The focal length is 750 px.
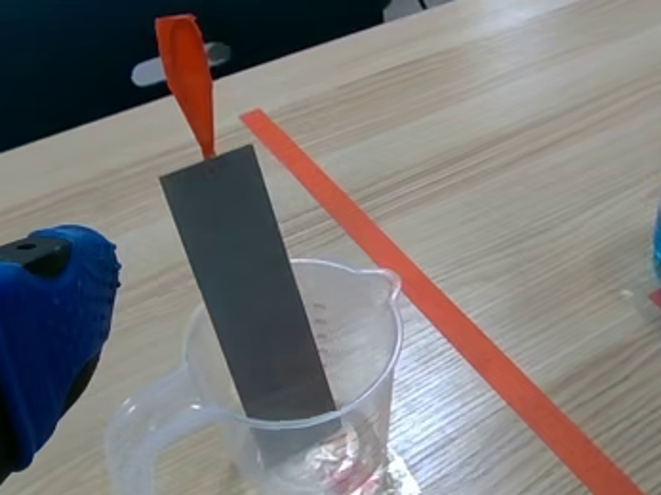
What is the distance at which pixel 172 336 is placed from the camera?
43.8cm

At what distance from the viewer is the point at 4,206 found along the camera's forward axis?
1.776 ft

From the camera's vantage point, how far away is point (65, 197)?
1.792 ft

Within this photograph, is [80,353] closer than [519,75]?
Yes

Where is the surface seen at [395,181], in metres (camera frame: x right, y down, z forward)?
(0.046, -0.046, 0.532)

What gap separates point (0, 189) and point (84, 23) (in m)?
0.26

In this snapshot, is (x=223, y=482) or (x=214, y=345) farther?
(x=223, y=482)

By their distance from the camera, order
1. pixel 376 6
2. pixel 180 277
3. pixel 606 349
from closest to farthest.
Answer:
pixel 606 349 → pixel 180 277 → pixel 376 6

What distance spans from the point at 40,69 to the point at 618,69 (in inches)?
20.85

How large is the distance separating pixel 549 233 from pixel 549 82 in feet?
0.63

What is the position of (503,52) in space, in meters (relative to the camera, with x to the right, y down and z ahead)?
(0.153, -0.172, 0.661)

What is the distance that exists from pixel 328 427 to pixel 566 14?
0.56 meters

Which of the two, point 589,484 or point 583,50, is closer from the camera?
point 589,484

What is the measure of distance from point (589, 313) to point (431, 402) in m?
0.11

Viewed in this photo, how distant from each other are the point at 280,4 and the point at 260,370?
57.6 cm

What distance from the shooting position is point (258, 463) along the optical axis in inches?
12.39

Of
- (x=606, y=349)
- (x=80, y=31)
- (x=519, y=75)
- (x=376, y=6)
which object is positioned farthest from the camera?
(x=376, y=6)

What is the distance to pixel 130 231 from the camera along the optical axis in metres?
0.51

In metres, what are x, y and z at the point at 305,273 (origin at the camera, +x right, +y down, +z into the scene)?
(-0.011, 0.012, 0.350)

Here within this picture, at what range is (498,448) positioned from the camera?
366 millimetres

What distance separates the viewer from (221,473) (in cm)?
36.7

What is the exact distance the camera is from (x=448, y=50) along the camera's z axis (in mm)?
671

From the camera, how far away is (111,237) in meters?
0.51
